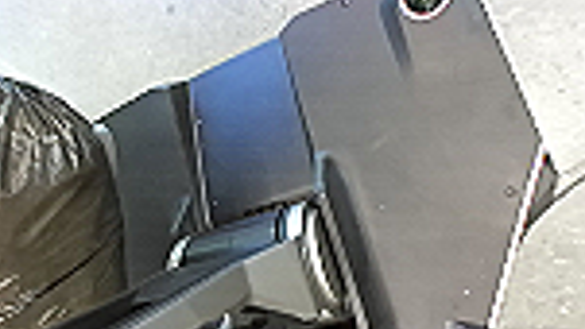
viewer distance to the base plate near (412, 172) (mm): 380
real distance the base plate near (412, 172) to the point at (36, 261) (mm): 359
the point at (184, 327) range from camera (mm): 194
